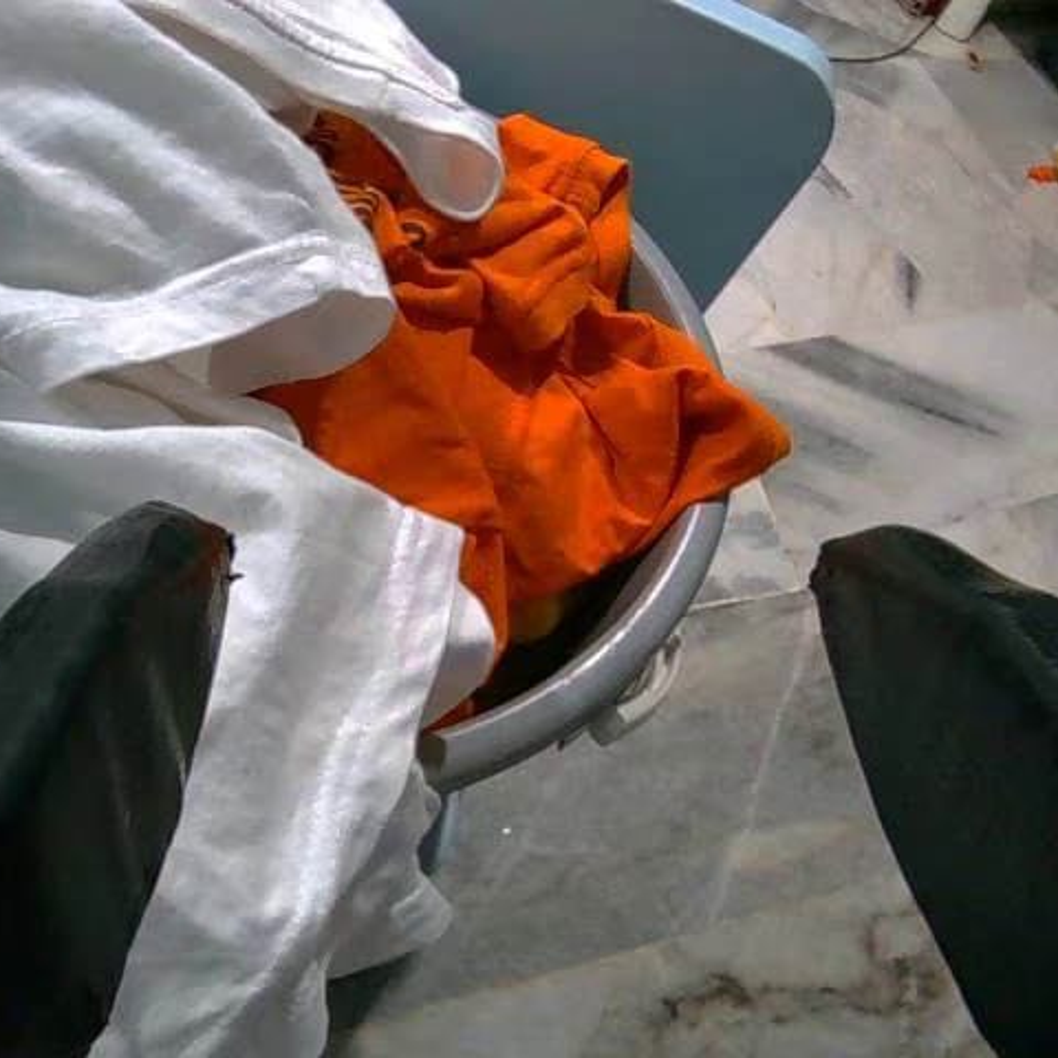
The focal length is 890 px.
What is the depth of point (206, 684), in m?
0.100
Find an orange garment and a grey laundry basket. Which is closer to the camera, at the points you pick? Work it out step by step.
Orange garment: at (530, 413), depth ≈ 31.8 cm
Grey laundry basket: at (602, 693), depth ≈ 26.2 cm
Comparison: 26.2 < 31.8
Answer: grey laundry basket
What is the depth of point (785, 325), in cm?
117.1
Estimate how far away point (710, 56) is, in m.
0.384
